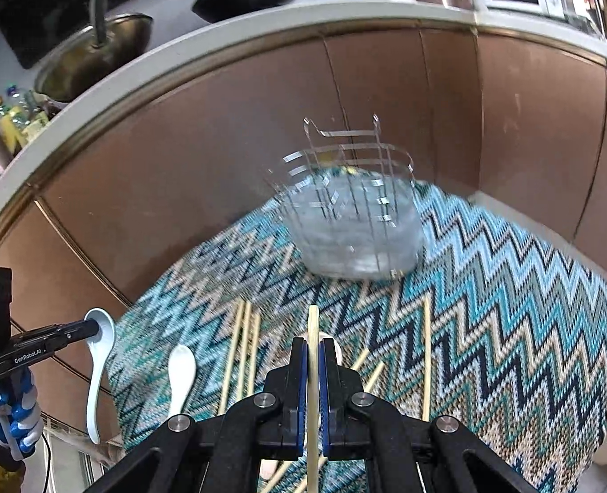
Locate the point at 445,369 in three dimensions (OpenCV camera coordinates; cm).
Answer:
(12.9, 10.9, 20.6)

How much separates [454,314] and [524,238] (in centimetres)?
16.9

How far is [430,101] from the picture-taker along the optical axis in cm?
60.1

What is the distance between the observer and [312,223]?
0.274 meters

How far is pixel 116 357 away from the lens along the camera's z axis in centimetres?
32.7

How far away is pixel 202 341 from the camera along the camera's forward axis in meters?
0.311

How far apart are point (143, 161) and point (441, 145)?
0.761m

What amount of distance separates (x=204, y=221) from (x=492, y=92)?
0.944 metres

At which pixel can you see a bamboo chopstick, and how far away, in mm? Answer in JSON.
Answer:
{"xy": [313, 328], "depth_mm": 123}

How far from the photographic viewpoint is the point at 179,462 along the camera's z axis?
0.154ft

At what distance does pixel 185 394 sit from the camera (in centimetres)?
25.1

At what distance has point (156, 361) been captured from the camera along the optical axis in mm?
305

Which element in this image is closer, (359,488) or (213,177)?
(359,488)

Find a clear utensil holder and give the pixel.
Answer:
[350, 221]

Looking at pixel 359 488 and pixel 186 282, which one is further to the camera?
pixel 186 282

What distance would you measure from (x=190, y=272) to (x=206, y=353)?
164mm

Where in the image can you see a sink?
(97, 57)

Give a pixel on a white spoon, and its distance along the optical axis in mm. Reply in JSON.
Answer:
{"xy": [181, 373], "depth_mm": 270}

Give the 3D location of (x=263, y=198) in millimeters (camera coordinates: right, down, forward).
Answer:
(-75, -92, 516)

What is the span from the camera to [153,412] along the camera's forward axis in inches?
9.76

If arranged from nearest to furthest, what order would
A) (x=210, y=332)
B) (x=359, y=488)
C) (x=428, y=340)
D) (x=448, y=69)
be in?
(x=359, y=488)
(x=428, y=340)
(x=210, y=332)
(x=448, y=69)
